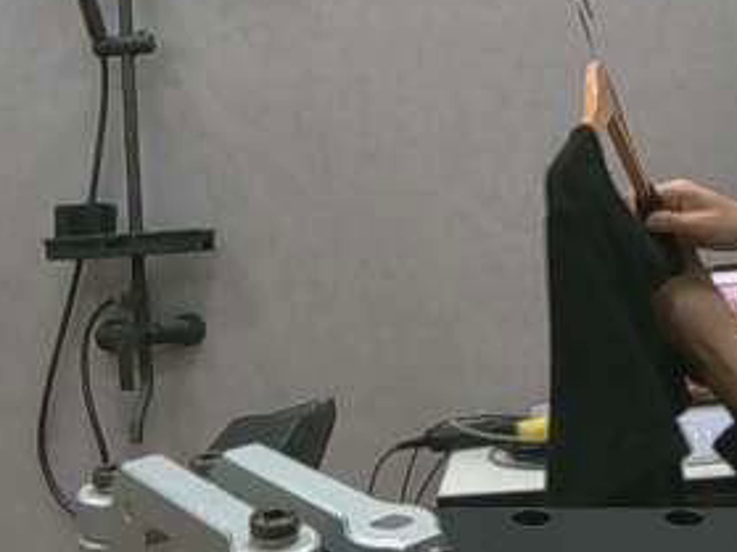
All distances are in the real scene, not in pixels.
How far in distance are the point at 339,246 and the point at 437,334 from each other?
0.224 meters

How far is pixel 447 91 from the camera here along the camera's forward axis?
156.4 centimetres

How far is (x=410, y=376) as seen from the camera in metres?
1.610

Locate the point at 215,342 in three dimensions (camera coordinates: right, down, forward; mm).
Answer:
(-250, 106, 1669)

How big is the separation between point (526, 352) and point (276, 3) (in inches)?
29.30

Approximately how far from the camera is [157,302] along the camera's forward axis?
1683 millimetres

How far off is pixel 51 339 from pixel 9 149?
0.337 metres

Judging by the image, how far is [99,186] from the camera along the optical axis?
1.683 meters

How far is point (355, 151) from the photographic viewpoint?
1601mm

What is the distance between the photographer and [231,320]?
1.662 m

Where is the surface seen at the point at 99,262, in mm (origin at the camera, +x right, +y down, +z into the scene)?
(-450, -31, 1695)

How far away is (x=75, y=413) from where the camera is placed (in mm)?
1722

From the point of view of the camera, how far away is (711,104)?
1.483 m

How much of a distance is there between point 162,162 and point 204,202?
10.2cm

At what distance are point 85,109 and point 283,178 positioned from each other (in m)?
0.367

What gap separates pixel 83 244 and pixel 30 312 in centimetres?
20.3

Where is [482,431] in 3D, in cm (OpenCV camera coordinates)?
(17.3, 22.7, 138.8)

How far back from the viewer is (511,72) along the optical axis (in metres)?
1.542
